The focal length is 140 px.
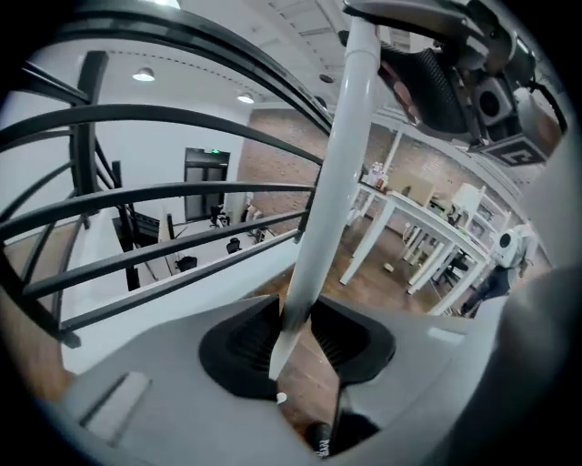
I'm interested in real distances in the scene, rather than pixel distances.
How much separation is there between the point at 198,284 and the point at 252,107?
7106 mm

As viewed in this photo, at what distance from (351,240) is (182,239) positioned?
75.00 inches

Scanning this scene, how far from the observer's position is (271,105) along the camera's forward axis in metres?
4.213

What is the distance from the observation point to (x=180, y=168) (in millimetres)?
4068

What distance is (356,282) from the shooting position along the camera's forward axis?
109.3 centimetres

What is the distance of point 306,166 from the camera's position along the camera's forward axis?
13.809ft

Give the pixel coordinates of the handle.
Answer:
(333, 182)

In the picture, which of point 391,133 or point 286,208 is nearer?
point 391,133

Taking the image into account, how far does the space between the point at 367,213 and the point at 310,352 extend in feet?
12.202

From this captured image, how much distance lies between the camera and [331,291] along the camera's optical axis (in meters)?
0.933

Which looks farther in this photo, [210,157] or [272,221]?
[210,157]

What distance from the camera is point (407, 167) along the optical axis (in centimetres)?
261.0

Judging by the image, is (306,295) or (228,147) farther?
(228,147)

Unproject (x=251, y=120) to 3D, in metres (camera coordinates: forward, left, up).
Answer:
(5.031, 1.764, 4.863)

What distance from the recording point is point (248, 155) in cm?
556.7

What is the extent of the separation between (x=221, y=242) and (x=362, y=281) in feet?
16.345

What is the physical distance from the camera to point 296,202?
4.743 m

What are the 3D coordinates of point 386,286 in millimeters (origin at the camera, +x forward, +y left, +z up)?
(1152, -956, -564)
